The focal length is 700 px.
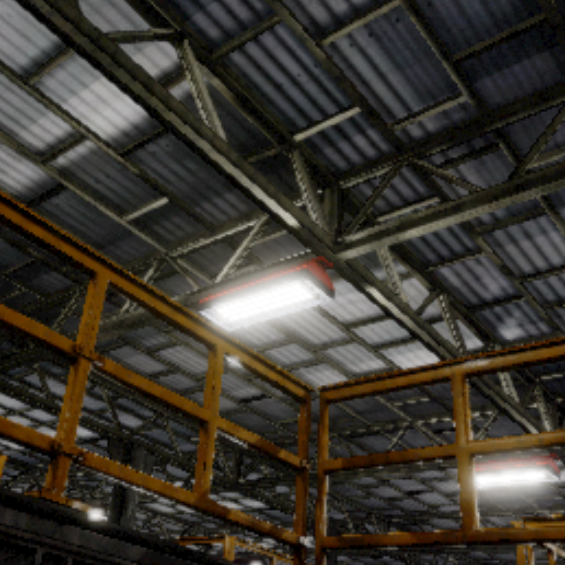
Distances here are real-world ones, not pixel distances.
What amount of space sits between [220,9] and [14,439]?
16.3ft

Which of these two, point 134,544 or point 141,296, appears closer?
point 134,544

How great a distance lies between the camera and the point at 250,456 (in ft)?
59.5

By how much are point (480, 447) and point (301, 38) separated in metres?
4.35

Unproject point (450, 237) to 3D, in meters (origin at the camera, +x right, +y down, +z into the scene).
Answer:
(2.17, -0.59, 9.74)

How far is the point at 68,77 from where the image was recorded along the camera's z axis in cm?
745

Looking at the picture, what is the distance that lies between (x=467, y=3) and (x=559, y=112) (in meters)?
1.47

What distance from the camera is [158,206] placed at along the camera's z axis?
30.8 ft

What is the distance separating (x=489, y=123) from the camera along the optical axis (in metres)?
7.66

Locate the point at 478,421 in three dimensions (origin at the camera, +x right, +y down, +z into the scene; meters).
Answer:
(4.02, 2.95, 15.41)

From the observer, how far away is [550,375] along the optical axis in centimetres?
1310

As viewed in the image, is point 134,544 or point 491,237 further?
point 491,237

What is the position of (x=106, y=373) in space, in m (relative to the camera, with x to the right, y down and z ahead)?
(-0.93, 0.47, 3.56)

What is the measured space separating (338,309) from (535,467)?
4.87 meters

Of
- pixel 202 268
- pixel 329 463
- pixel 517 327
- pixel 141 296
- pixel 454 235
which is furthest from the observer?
pixel 517 327

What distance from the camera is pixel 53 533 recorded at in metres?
3.00

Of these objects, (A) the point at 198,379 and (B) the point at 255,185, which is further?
(A) the point at 198,379

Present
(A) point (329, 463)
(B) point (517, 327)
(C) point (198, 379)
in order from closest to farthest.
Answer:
(A) point (329, 463)
(B) point (517, 327)
(C) point (198, 379)

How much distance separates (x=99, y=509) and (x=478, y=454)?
57.5ft

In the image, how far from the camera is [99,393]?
15.5 meters

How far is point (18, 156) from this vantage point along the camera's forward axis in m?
8.58

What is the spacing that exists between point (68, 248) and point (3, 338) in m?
9.53

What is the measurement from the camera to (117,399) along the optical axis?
1556 centimetres
